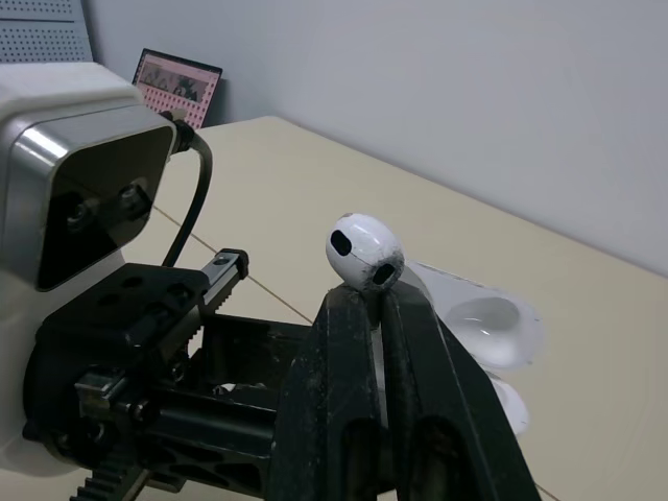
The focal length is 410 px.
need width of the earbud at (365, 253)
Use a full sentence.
Width-wise, the earbud at (365, 253) comes in at 1.8cm.
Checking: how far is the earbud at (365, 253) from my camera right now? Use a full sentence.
Looking through the camera, the earbud at (365, 253) is about 8.7cm away.
